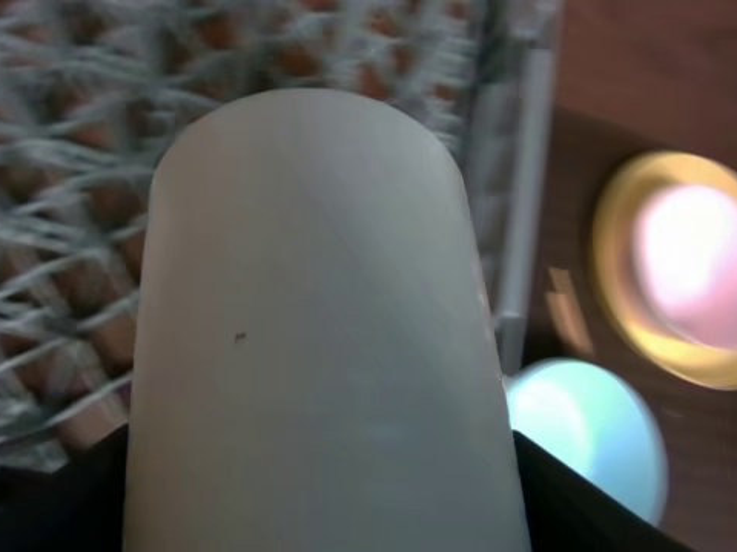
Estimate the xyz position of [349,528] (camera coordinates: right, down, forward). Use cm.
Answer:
(-0.2, 3.1, 6.0)

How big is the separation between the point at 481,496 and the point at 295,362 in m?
0.031

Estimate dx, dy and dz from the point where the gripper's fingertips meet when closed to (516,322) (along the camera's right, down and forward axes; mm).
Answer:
(82, -10, 162)

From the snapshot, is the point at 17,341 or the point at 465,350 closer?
the point at 465,350

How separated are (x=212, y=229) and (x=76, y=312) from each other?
0.238 metres

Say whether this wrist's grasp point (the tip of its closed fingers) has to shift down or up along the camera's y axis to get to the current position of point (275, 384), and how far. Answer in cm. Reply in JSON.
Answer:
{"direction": "up", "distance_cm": 1.9}

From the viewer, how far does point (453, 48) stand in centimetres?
37.9

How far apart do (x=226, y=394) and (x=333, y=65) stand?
33.0cm

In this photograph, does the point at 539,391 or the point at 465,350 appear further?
the point at 539,391

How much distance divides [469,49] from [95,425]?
1.165 ft

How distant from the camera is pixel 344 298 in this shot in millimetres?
73

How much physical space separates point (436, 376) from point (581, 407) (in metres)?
0.316

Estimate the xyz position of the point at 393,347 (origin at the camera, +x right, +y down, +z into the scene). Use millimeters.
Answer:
(3, 10, 72)

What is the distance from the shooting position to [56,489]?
64 millimetres

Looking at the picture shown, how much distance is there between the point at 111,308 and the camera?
26.9 cm

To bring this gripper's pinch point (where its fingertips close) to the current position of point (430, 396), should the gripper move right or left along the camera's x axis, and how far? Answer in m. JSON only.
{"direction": "right", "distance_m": 0.018}

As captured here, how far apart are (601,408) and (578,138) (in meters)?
0.212

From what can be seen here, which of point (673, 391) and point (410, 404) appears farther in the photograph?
point (673, 391)

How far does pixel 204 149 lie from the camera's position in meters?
0.089

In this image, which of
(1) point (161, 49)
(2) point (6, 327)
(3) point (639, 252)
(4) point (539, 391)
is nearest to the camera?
(2) point (6, 327)

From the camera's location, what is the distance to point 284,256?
0.075 metres

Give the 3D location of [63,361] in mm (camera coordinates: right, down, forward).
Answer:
(-169, 47, 262)

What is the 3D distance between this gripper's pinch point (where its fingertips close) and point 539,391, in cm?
28.4

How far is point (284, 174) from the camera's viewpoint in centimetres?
8.2

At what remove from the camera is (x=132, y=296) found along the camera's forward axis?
274 millimetres

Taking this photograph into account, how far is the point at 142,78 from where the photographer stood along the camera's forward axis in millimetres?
304

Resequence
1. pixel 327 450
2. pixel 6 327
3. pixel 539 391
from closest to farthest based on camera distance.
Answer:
pixel 327 450, pixel 6 327, pixel 539 391
